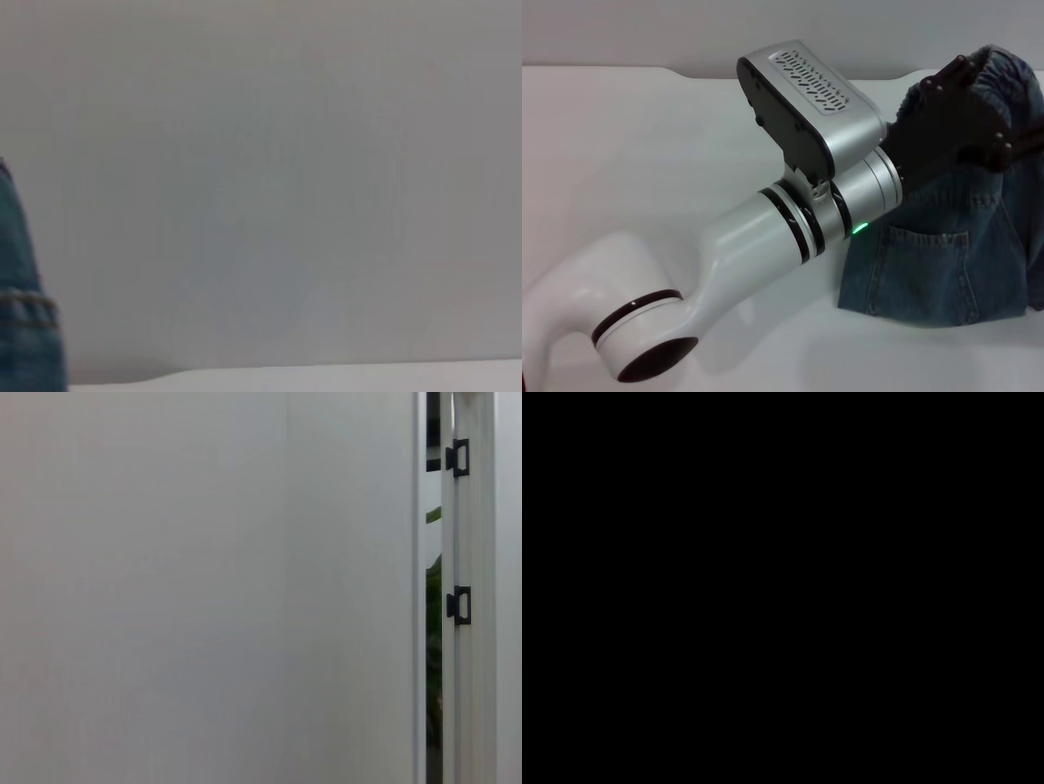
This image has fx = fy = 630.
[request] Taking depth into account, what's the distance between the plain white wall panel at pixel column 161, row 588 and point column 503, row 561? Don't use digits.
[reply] one hundred eighty-five centimetres
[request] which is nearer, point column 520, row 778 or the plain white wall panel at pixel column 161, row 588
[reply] the plain white wall panel at pixel column 161, row 588
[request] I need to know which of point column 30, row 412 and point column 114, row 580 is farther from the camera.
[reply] point column 114, row 580
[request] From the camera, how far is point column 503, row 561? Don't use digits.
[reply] two hundred twenty-one centimetres
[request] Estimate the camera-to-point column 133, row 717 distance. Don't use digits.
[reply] fifty-six centimetres
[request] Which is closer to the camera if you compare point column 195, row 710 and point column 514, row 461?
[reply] point column 195, row 710
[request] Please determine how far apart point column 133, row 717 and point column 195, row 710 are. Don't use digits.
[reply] ten centimetres
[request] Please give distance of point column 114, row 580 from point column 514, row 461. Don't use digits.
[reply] two hundred nineteen centimetres
